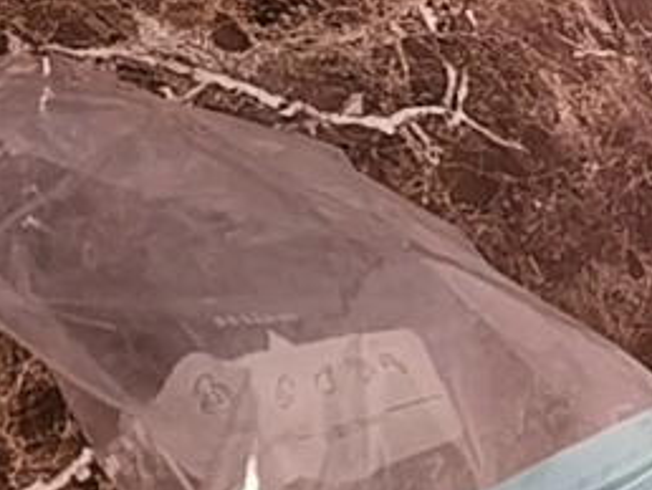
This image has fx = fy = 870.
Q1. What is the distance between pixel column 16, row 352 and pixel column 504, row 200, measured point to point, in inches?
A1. 9.0

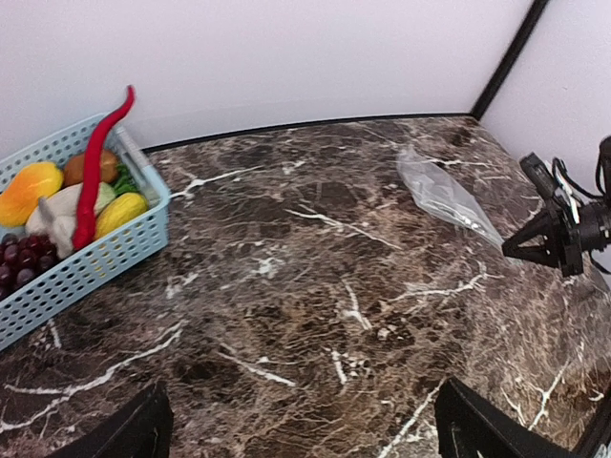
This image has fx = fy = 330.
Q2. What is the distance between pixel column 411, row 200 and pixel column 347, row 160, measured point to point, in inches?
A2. 5.0

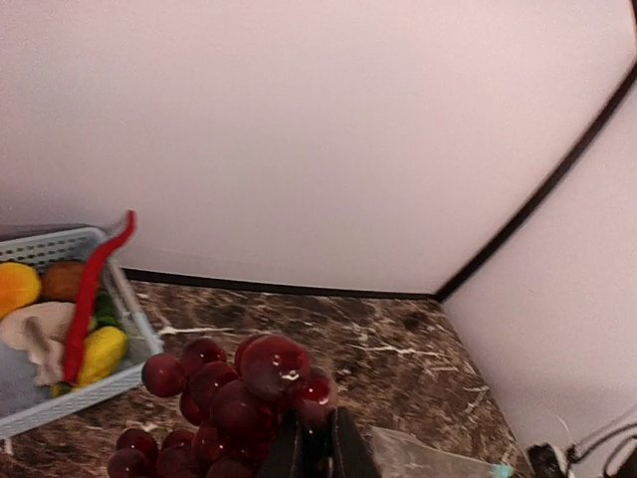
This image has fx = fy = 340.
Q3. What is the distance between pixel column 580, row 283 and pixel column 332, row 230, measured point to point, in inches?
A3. 25.7

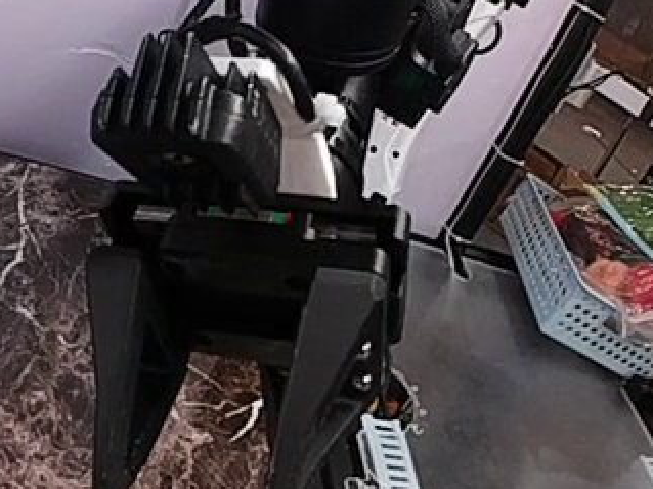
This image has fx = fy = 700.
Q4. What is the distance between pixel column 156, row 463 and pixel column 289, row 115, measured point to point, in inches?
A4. 13.4

